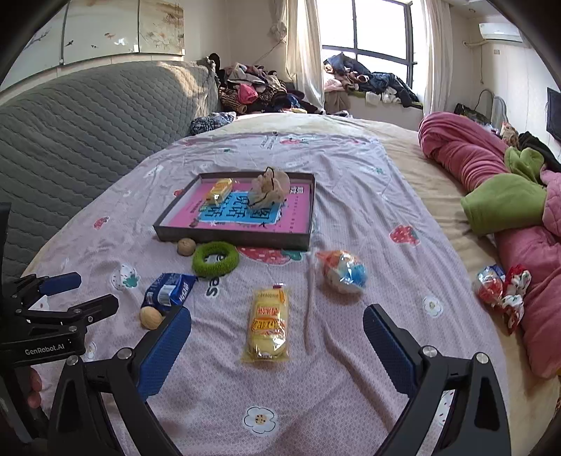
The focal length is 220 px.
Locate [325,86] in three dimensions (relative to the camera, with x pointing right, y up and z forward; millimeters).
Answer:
(550, 1874, 1991)

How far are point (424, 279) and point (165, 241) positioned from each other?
0.46 m

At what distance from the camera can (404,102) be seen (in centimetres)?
194.8

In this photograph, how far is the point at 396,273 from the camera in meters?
0.29

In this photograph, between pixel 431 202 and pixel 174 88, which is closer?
pixel 431 202

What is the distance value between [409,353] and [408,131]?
1.68 metres

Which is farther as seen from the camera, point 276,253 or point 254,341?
point 276,253

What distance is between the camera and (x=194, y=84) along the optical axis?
3.724 feet

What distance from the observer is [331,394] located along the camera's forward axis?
0.574 ft

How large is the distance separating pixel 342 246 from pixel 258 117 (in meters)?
1.43

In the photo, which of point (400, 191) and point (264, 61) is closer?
point (400, 191)

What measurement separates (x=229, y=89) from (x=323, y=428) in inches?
84.67

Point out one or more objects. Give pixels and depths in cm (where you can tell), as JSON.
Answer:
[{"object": "yellow cake packet", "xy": [268, 321], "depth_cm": 21.6}, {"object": "colourful wrapped ball", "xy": [342, 270], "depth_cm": 25.2}, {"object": "green ring", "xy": [215, 258]}, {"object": "dark tray", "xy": [231, 237], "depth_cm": 35.5}, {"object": "blue packet", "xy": [169, 288], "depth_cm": 26.3}]

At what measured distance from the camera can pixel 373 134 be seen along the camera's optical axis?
0.97 metres

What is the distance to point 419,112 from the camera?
6.428 feet

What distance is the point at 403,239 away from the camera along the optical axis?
340 millimetres

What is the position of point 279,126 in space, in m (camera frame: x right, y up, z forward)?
(0.004, 0.673, 1.084)

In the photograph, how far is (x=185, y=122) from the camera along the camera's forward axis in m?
1.10
